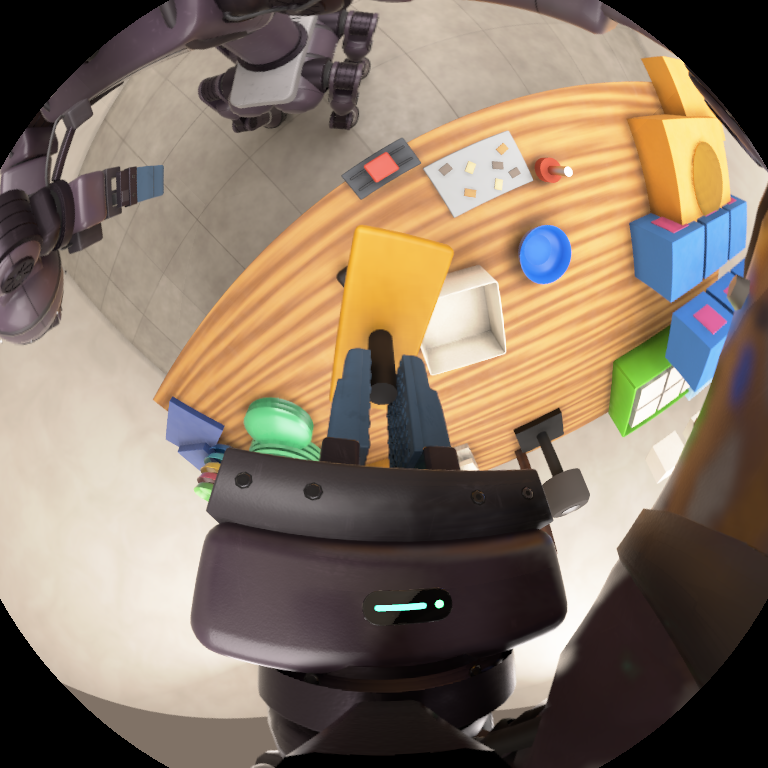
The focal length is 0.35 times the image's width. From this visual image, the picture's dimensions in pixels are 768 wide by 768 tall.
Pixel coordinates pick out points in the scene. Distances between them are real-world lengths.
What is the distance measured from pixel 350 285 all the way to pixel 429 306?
0.141 ft

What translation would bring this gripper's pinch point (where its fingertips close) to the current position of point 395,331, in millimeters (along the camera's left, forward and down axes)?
(-9, 15, -28)

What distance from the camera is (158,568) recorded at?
0.986m

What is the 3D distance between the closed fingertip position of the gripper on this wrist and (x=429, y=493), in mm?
75

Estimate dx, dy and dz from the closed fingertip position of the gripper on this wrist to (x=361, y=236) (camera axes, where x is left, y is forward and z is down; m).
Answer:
(0.008, -0.022, -0.067)

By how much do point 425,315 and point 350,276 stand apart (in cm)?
4.5

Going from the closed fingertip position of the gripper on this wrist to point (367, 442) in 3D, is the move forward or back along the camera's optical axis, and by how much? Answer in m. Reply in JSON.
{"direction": "back", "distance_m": 0.051}

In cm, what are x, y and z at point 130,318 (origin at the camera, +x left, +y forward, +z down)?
(193.6, 132.1, -50.0)

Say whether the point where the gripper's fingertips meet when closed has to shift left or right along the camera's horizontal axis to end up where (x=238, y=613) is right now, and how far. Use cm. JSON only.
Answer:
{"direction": "left", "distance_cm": 2.6}

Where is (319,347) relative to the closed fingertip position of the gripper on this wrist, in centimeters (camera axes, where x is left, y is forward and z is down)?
(17.6, 58.3, -10.0)

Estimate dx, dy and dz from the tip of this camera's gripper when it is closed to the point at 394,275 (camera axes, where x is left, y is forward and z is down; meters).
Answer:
(-0.007, -0.008, -0.053)

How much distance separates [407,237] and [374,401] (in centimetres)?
7.9

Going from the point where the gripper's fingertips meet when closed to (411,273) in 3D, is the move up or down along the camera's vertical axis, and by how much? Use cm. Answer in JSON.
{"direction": "up", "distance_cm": 5.4}

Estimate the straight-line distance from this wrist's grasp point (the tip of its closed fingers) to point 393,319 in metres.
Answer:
0.036

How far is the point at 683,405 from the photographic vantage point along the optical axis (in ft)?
4.420

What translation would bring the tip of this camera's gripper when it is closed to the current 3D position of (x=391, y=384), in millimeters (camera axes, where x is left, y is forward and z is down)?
(-5, -17, 1)

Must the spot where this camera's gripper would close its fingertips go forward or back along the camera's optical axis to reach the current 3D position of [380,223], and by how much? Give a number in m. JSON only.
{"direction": "forward", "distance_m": 0.364}

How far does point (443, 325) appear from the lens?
2.203ft

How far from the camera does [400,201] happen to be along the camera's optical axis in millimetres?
462

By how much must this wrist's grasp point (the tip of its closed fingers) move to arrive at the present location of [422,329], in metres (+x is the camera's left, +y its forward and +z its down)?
(-0.024, 0.014, -0.030)
